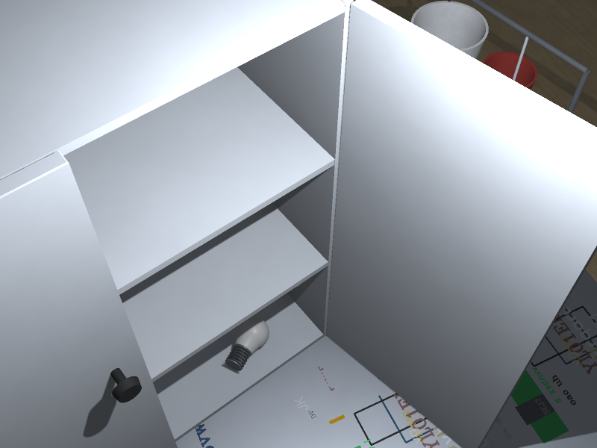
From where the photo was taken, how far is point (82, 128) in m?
0.494

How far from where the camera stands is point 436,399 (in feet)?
2.949

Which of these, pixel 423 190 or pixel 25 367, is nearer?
pixel 25 367

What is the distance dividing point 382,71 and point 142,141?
266 mm

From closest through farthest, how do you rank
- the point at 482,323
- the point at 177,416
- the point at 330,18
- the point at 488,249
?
1. the point at 330,18
2. the point at 488,249
3. the point at 482,323
4. the point at 177,416

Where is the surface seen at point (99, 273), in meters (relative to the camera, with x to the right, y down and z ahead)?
(-0.156, 0.039, 0.577)

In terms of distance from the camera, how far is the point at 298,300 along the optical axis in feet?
3.394

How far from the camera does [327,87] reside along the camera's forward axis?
2.172ft

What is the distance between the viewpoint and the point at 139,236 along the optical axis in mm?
667

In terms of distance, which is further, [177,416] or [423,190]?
[177,416]

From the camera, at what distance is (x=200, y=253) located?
2.878 feet

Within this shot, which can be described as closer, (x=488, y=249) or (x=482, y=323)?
(x=488, y=249)

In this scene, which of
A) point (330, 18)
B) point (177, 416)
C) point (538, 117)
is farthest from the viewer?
point (177, 416)

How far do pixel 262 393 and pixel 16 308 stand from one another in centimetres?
49.3

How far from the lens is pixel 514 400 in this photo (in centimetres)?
97.3

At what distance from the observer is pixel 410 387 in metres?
0.932

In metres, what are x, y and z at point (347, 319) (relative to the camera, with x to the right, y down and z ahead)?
(0.062, 0.122, 0.942)

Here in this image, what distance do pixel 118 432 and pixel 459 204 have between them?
1.423 feet

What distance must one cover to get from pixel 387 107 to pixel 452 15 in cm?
30.5

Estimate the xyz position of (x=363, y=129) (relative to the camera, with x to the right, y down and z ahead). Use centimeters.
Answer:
(5.9, -8.5, 66.4)

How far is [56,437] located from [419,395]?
17.50 inches

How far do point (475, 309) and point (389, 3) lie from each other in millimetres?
2004

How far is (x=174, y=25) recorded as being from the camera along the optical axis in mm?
557
